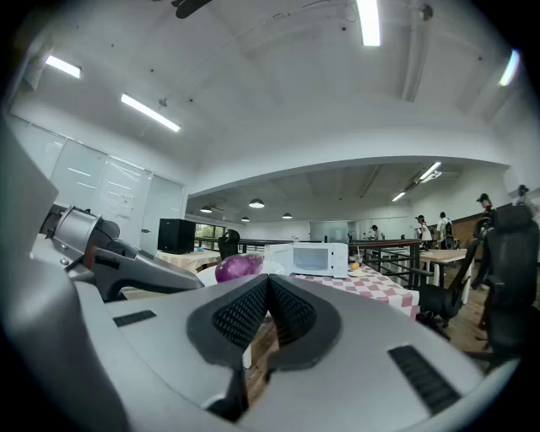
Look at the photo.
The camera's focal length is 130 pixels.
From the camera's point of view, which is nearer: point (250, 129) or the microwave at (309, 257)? the microwave at (309, 257)
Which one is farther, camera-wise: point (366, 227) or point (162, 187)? point (366, 227)
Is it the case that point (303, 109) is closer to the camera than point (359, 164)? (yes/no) no
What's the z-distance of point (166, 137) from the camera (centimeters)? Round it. around 236 centimetres
